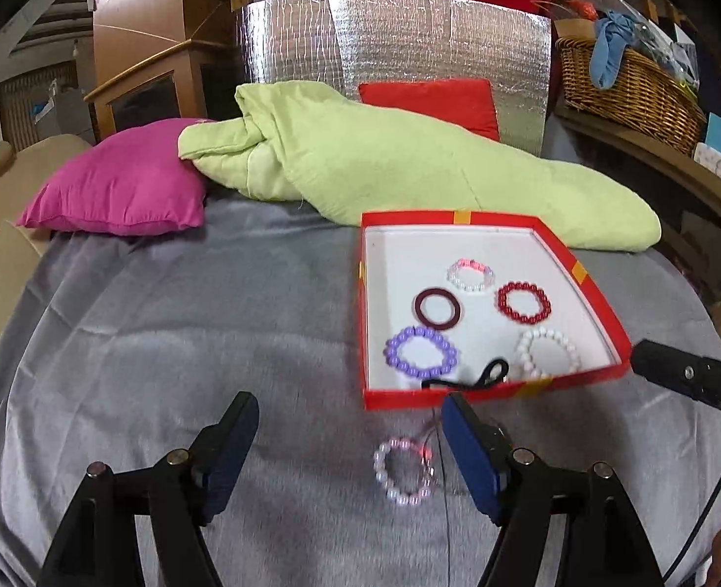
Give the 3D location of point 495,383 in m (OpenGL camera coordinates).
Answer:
(0.096, -0.061, -0.190)

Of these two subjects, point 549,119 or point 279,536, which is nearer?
point 279,536

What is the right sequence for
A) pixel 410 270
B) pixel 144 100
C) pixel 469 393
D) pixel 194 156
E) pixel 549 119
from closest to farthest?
pixel 469 393 < pixel 410 270 < pixel 194 156 < pixel 144 100 < pixel 549 119

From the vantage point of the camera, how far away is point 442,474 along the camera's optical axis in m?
0.171

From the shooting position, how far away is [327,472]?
175 millimetres

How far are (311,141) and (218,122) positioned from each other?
0.593 feet

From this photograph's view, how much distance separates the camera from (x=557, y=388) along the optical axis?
0.204 m

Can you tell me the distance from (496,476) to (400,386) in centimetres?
16.8

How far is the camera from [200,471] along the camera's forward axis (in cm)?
6.0

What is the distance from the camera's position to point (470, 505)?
0.151 metres

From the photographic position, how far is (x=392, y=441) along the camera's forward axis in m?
0.190

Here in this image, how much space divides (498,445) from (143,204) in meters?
0.521

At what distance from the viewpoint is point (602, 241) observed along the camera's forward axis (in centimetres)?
38.0

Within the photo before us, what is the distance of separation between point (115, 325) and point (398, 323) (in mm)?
353

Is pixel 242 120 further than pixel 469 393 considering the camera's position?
Yes

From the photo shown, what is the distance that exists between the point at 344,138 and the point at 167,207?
28.6 centimetres

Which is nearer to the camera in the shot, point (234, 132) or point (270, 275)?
point (270, 275)

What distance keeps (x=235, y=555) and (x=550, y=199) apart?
549mm

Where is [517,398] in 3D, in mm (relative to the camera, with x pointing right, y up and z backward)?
(128, -82, -210)

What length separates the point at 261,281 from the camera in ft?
1.124

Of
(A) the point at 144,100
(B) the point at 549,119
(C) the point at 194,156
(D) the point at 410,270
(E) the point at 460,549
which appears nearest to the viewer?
(E) the point at 460,549

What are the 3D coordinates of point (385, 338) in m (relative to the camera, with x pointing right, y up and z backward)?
(0.023, -0.040, -0.268)

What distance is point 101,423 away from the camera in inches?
7.41
